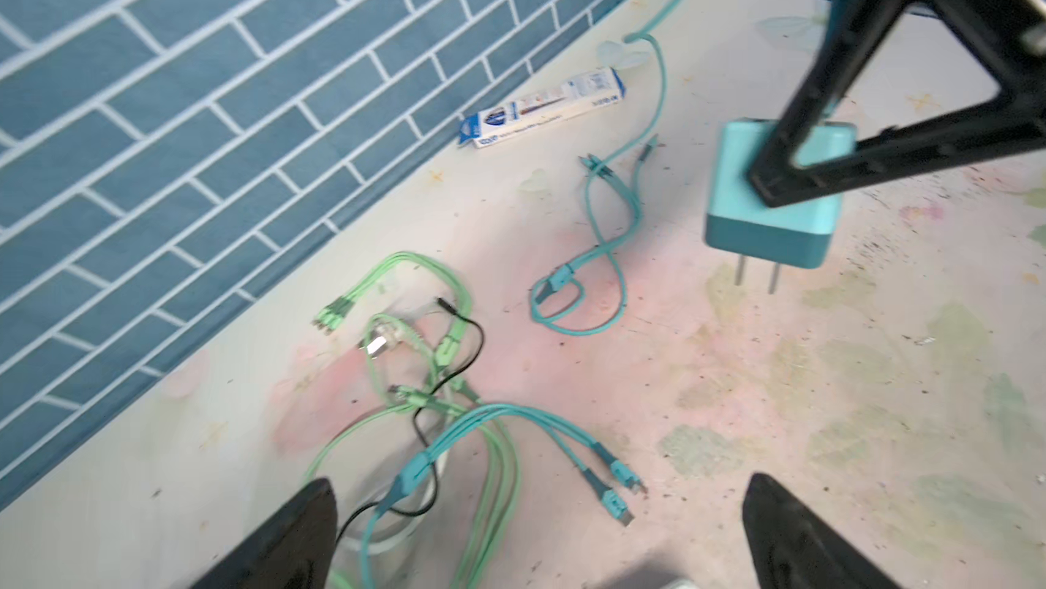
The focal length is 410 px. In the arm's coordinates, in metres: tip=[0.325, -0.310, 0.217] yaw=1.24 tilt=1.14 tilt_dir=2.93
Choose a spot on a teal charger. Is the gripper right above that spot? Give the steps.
Teal charger: at (773, 230)
Spot straight below the gripper: (615, 560)
Gap right in the picture ≈ 0.081 m
Gap up in the picture ≈ 0.075 m
Picture right, in the arm's axes = (cos(yaw), sin(yaw)) = (cos(1.24), sin(1.24)) = (0.325, 0.946)
Picture up, in the arm's axes = (-sin(yaw), cos(yaw)) = (-0.946, 0.325)
Move = gap right × picture right + gap up × picture up = 0.081 × (0.325, 0.946) + 0.075 × (-0.946, 0.325) = (-0.045, 0.101) m
New position = tip + move = (0.325, -0.310) + (-0.045, 0.101) = (0.280, -0.209) m
Distance to move = √((-0.045)² + 0.101²) = 0.111 m
Lined up (within 0.02 m)? 0.111 ≥ 0.02, so no
